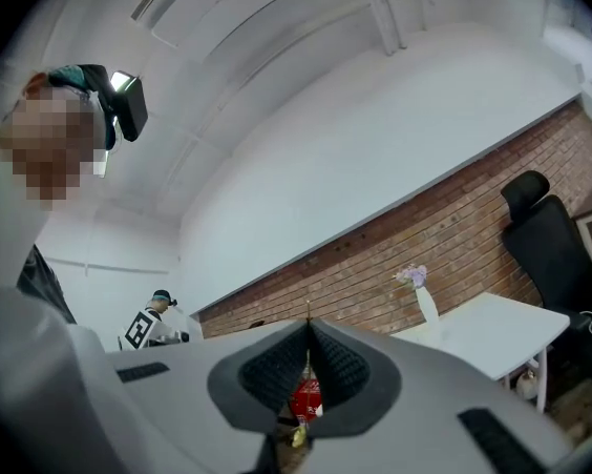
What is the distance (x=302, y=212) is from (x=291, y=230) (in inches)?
6.03

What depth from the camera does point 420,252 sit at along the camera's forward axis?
0.767 meters

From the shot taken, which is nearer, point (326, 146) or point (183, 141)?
point (326, 146)

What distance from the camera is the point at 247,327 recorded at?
1.446 metres

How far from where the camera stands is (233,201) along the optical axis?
1.677 meters

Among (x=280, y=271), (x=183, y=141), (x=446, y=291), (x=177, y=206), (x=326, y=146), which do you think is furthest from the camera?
(x=177, y=206)

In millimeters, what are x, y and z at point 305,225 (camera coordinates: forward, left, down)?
(1081, -68, -79)

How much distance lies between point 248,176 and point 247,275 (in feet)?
3.356

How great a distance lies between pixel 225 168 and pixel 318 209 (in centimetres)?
163.2

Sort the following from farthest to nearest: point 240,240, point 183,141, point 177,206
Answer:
point 177,206 → point 183,141 → point 240,240

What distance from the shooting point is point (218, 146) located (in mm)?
1864

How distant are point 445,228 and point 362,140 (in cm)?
78.6

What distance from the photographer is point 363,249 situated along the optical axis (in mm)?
970

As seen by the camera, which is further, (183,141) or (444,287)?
(183,141)

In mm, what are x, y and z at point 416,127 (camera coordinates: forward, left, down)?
(740, -757, -715)

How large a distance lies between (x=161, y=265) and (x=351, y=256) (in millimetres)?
2830

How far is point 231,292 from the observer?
1.454 meters

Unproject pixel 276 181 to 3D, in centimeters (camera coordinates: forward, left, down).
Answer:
(133.4, 17.1, -48.1)

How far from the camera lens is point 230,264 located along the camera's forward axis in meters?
1.512

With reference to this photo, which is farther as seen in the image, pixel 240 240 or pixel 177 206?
pixel 177 206

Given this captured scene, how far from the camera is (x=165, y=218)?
2.523 metres

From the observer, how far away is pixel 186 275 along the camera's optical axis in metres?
2.169

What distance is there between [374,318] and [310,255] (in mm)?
625
